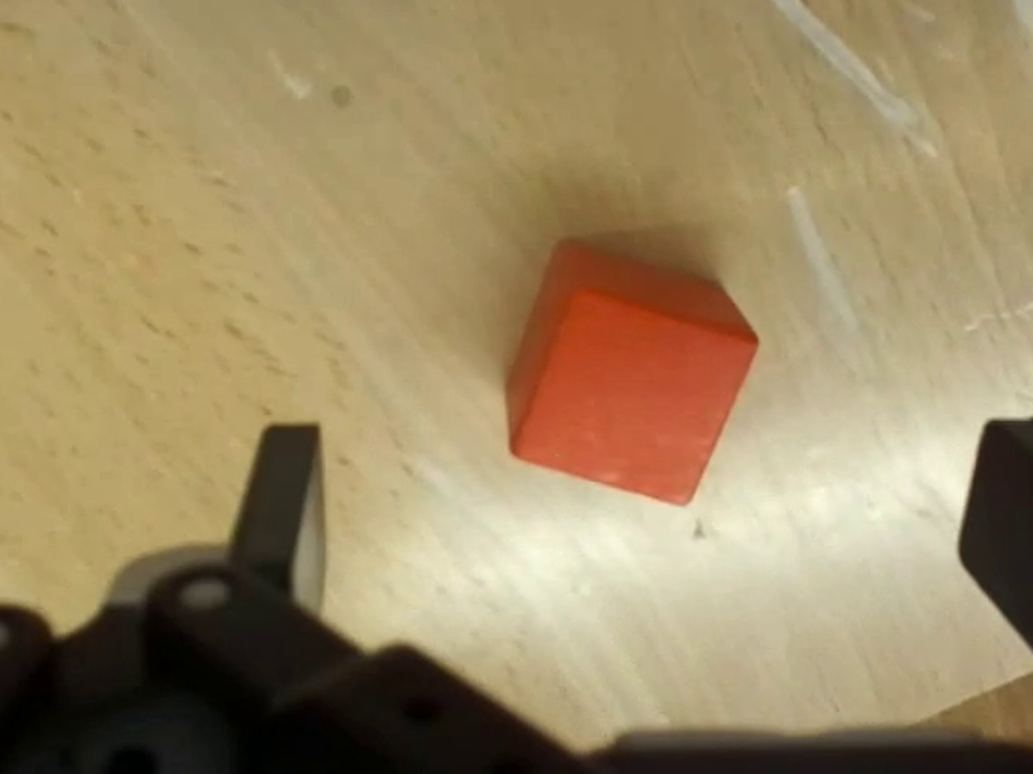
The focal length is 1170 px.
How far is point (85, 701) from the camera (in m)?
0.109
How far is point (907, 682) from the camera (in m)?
0.248
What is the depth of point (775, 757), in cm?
9.3
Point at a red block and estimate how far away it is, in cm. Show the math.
Location: (641, 343)
Opposite edges: (594, 479), (663, 270)
Span in pixels = √((663 - 594)² + (479 - 270)²) = 220 px
Physical span ≈ 3.8 cm
Depth = focal length · physical span / span in pixels = 1170 · 3.8 / 220 = 20.2 cm
